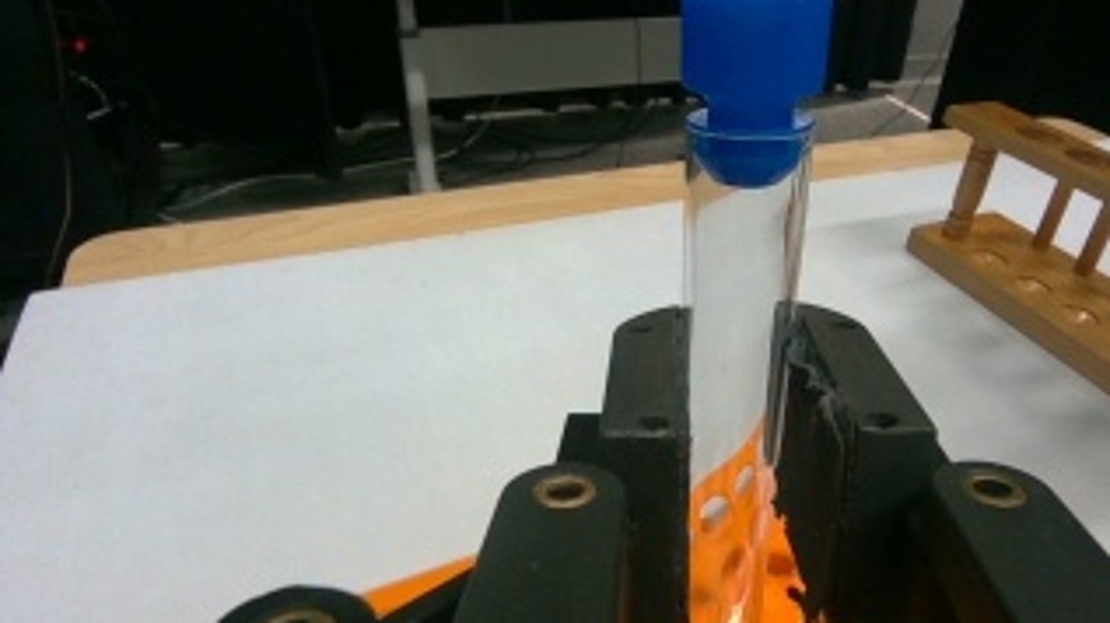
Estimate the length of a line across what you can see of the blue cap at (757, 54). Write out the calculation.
Actual span ~ 1.3 cm
Endpoints: (684, 54), (824, 54)
Span in pixels = 824 - 684 = 140 px
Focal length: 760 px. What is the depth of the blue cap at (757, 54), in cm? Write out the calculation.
Depth = focal length * actual span / span in pixels = 760 * 1.3 / 140 = 7.1 cm
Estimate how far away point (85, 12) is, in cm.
158.2
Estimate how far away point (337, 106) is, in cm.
202.8
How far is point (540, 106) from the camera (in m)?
2.255
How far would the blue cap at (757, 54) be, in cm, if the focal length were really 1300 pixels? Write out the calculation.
Depth = focal length * actual span / span in pixels = 1300 * 1.3 / 140 = 12.1 cm
